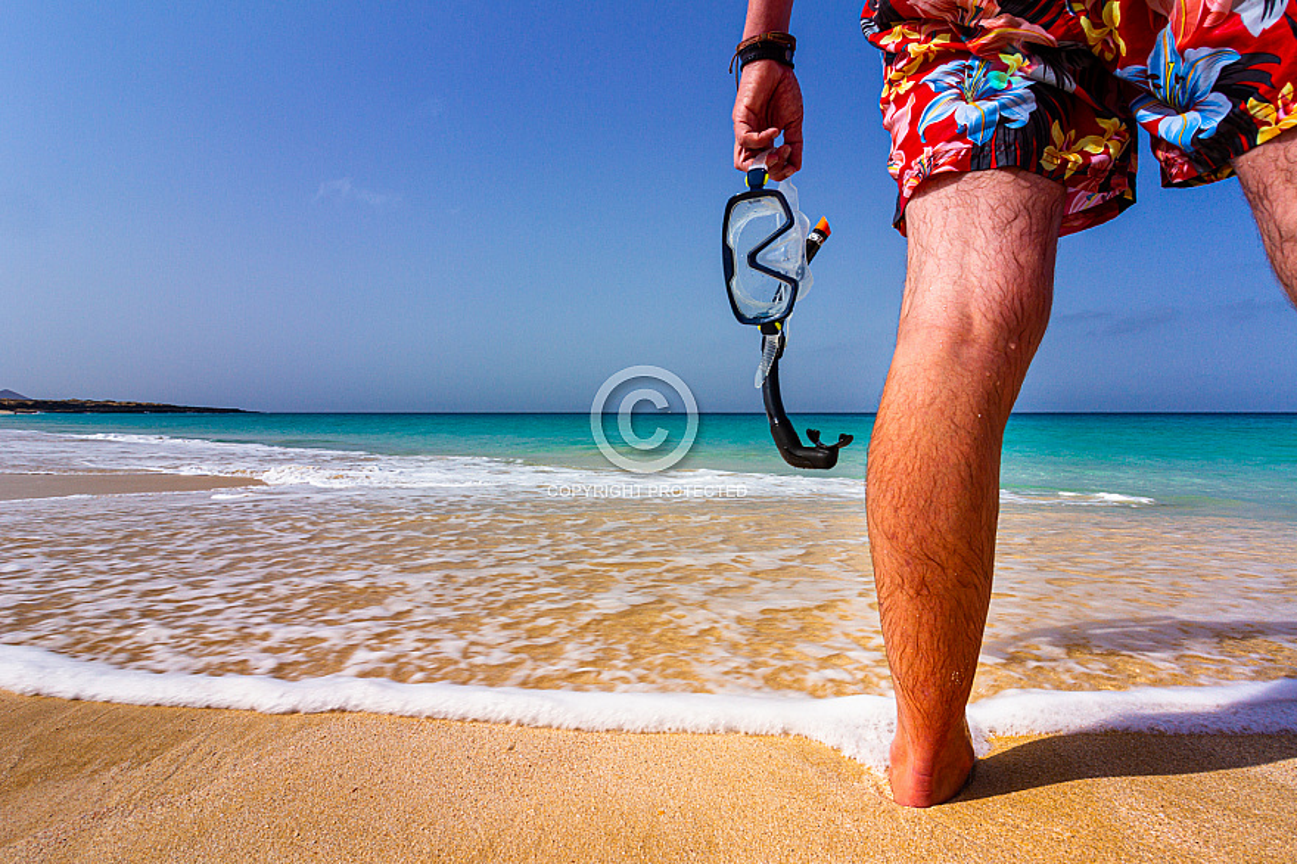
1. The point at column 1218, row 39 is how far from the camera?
Around 563 millimetres.
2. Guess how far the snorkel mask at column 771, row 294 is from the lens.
Around 981 millimetres.
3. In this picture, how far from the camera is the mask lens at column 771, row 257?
Around 983 millimetres.
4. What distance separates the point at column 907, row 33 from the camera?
Around 692 millimetres.
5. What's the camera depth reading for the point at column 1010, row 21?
Around 635 millimetres.
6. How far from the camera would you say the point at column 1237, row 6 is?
Around 548 millimetres.
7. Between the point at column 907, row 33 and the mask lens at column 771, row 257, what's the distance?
Around 327 millimetres.
